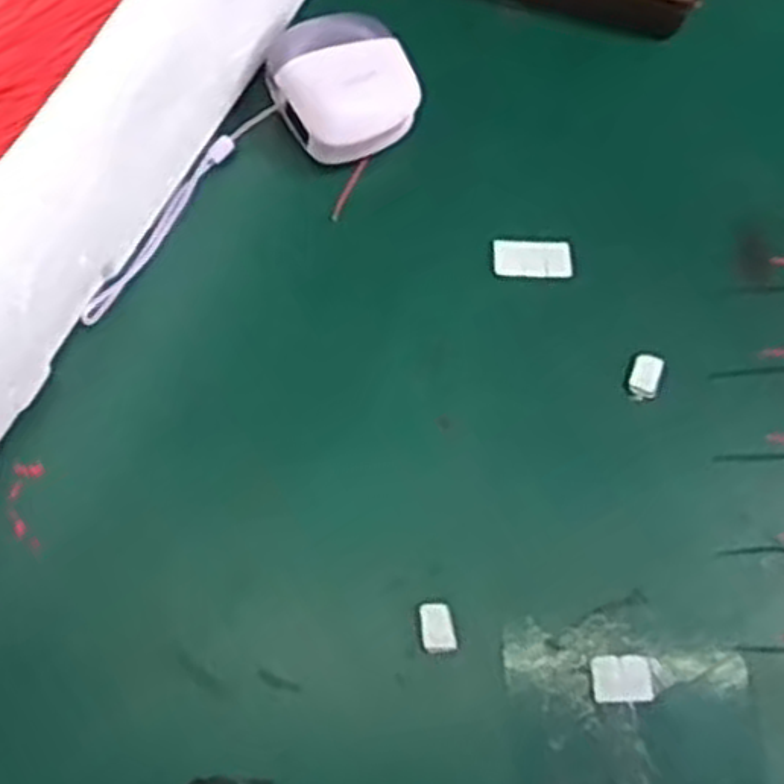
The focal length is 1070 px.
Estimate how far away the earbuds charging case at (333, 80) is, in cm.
44.2
